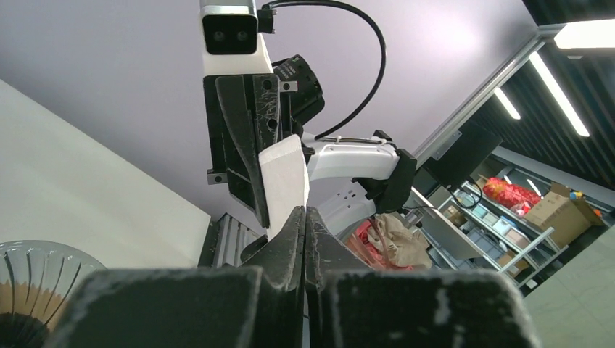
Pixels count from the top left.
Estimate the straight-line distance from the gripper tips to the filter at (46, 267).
Approximately 9.6 inches
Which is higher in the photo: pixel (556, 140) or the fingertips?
Pixel (556, 140)
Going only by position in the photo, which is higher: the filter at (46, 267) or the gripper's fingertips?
The gripper's fingertips
